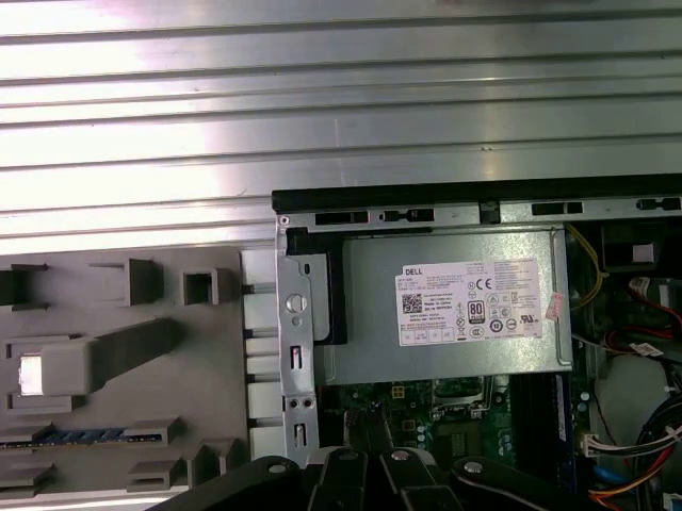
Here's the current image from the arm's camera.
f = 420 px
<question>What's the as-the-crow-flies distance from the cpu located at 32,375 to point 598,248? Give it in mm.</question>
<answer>434 mm</answer>
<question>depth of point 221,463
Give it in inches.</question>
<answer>13.1 in</answer>
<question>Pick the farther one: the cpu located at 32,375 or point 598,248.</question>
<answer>the cpu located at 32,375</answer>
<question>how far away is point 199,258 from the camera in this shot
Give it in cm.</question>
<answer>37.5 cm</answer>
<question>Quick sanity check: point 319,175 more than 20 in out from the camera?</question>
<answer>no</answer>
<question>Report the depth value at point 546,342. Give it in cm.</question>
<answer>22.4 cm</answer>
